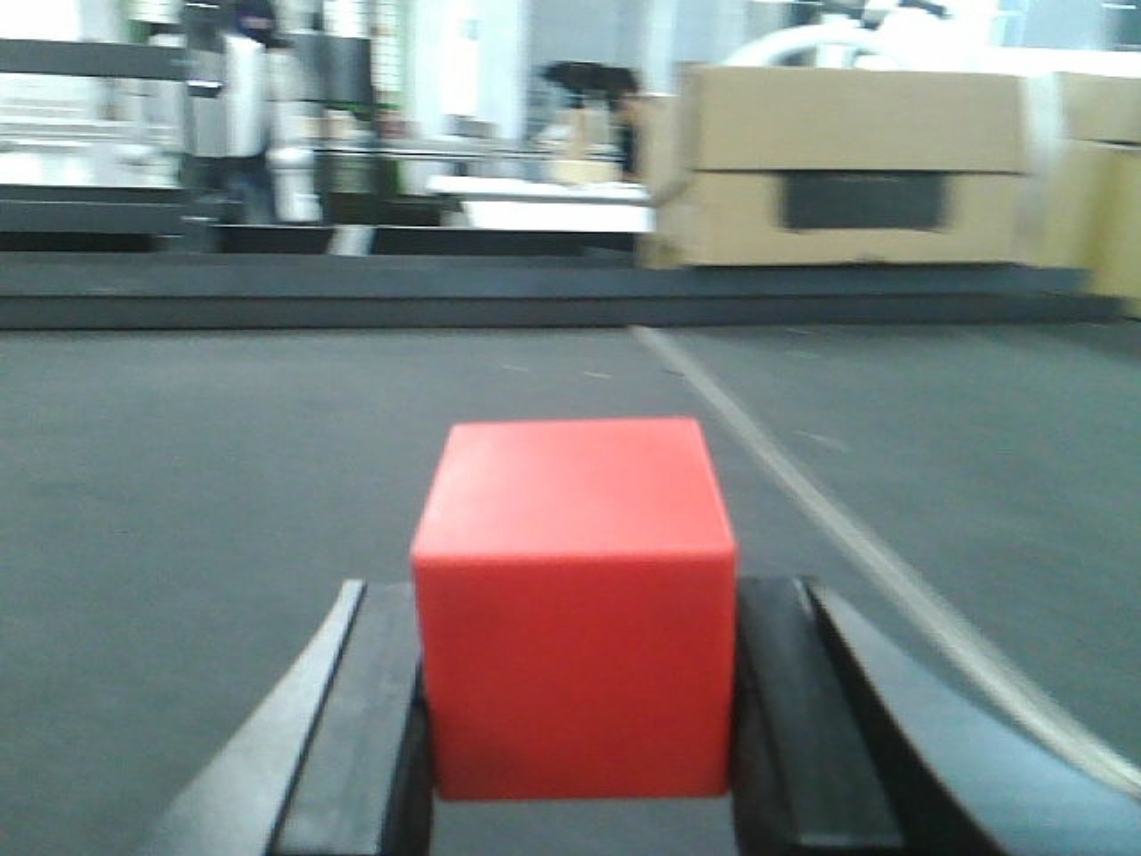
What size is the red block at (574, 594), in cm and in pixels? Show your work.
Physical span ≈ 4.9 cm
Edge pixels: (571, 422), (578, 796)
Span in pixels = √((578 − 571)² + (796 − 422)²) = 374 px
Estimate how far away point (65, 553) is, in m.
0.587
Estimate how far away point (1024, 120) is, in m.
1.181
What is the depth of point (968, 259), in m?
1.239
